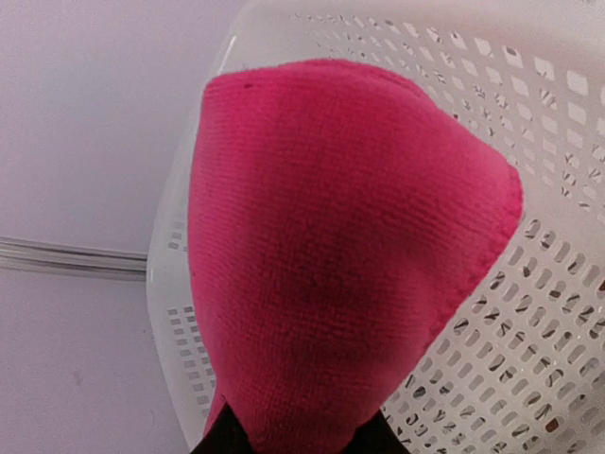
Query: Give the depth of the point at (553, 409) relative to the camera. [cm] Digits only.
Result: 10.4
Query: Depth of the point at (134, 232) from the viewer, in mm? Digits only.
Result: 437
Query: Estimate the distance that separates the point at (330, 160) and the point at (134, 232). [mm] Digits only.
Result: 460
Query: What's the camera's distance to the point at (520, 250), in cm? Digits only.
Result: 13.5
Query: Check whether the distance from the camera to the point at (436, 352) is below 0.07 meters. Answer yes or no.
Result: no
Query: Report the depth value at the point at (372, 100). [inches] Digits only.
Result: 1.9
